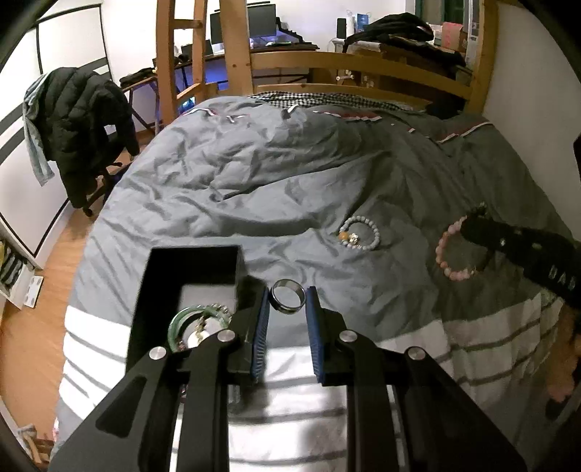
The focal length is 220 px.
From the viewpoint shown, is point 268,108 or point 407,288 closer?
point 407,288

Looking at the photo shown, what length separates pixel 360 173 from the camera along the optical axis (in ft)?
1.192

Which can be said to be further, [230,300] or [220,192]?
[220,192]

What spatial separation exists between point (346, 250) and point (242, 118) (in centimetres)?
30.8

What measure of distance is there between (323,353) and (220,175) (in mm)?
363

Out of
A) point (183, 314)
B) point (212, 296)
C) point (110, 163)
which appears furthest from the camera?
point (110, 163)

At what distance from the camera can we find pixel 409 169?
15.61 inches

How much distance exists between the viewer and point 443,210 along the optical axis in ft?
1.115

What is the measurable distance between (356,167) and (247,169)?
19.0cm

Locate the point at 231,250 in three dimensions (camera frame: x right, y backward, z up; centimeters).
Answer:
(-6.4, -24.8, -1.0)

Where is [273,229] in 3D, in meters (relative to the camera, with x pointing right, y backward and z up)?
(-0.021, -0.321, 0.018)

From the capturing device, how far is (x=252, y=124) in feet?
1.188

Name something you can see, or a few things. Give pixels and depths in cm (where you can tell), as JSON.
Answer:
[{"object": "green bangle", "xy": [182, 320]}, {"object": "pale grey bead bracelet", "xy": [360, 234]}, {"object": "silver metal ring", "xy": [289, 300]}, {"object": "chair", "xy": [108, 181], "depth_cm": 113.7}, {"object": "open black box", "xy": [189, 269], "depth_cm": 27.0}, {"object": "rumpled grey duvet", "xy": [291, 174], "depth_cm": 37.3}]

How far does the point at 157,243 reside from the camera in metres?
0.313

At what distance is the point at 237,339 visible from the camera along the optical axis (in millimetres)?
77

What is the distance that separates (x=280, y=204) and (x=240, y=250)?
0.116 meters

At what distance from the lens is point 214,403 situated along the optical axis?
1.87 inches

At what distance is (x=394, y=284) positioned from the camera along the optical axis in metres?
0.263
